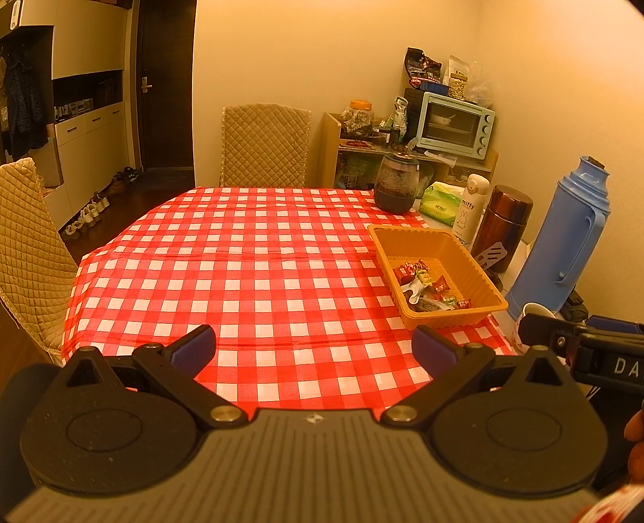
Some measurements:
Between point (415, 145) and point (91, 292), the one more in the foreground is point (91, 292).
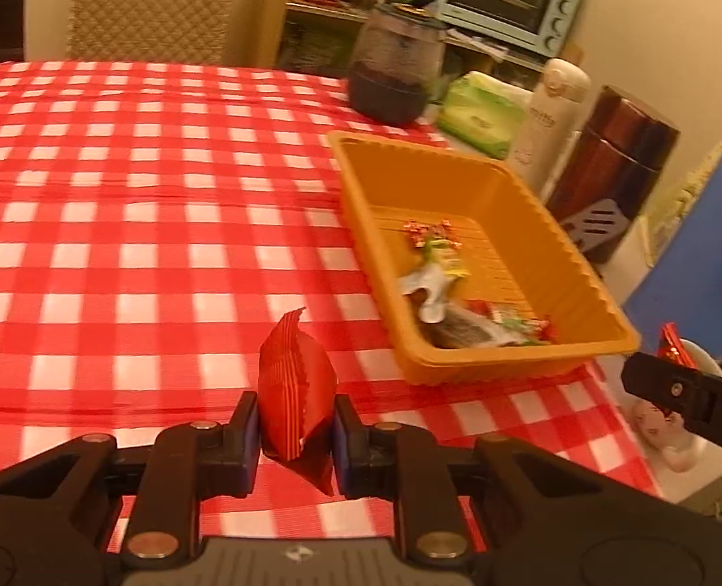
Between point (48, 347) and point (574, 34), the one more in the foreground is point (48, 347).
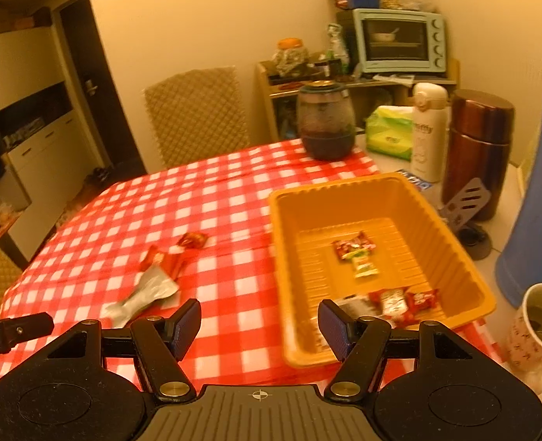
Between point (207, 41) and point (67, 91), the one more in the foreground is point (207, 41).
